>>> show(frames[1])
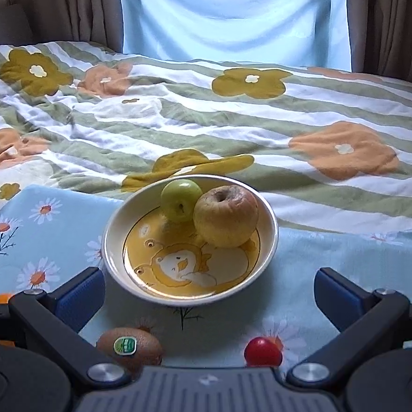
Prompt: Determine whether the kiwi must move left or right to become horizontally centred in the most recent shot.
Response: right

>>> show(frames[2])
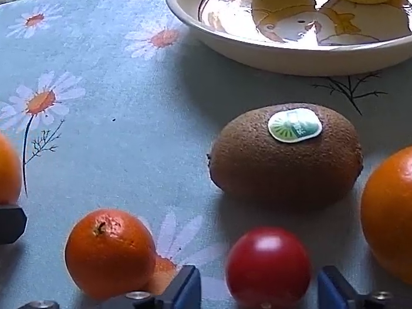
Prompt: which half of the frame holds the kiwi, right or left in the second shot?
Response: right

